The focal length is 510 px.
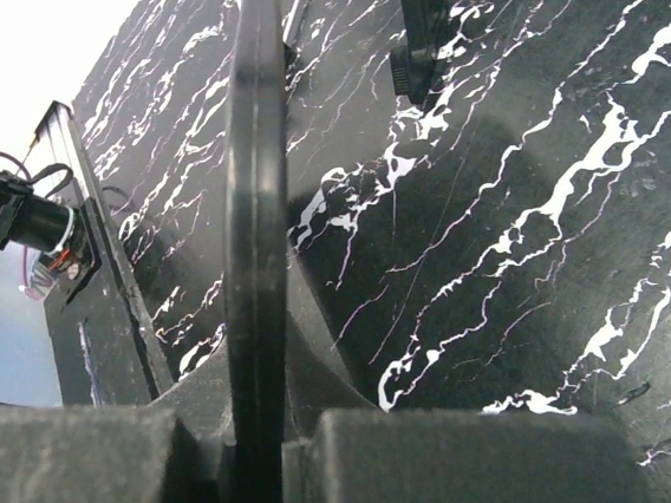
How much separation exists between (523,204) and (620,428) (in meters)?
0.113

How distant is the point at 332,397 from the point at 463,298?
208 mm

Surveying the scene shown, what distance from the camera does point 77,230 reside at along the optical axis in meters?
0.580

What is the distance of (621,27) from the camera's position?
280 mm

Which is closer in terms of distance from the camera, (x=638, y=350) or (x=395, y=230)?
(x=638, y=350)

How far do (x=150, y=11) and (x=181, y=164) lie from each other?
32.2 cm

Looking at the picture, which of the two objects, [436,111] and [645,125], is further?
[436,111]

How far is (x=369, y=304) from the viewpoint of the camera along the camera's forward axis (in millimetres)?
316

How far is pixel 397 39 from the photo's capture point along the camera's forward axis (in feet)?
1.230

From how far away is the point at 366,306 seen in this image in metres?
0.316

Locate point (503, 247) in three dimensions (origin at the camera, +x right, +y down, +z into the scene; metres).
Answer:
(0.086, -0.002, 0.279)

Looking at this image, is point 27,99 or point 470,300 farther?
point 27,99

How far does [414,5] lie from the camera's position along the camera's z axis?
0.328m

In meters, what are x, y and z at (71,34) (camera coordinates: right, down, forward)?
(-0.398, -0.328, 0.726)

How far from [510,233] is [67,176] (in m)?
0.576

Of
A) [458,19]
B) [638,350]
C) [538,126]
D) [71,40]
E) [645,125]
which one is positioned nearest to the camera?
[638,350]

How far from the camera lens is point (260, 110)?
0.061 meters

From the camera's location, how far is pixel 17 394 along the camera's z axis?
56.0 centimetres

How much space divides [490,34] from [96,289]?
438mm

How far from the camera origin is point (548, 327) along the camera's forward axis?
9.96 inches

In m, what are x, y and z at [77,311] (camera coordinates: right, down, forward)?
(-0.285, 0.066, 0.534)

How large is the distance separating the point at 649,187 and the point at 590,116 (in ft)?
0.162

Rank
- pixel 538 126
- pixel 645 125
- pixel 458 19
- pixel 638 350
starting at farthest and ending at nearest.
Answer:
pixel 458 19 → pixel 538 126 → pixel 645 125 → pixel 638 350
